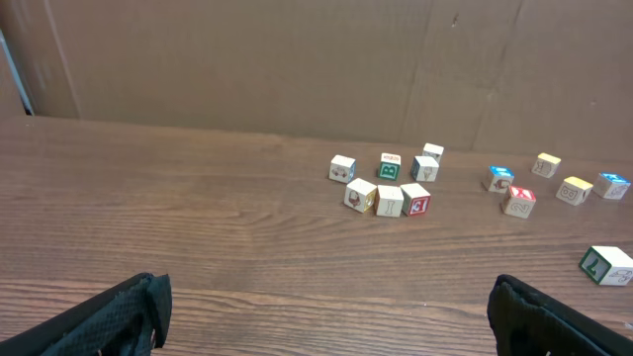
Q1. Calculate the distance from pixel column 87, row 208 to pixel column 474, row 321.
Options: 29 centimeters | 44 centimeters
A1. 44 centimeters

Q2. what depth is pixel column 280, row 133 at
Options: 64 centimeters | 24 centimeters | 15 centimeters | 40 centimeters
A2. 64 centimeters

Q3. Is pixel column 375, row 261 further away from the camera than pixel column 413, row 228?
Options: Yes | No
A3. No

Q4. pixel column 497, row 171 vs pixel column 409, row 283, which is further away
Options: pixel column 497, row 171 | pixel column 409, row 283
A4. pixel column 497, row 171

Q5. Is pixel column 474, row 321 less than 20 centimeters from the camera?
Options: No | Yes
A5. No

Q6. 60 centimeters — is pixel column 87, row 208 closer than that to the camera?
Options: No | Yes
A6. Yes

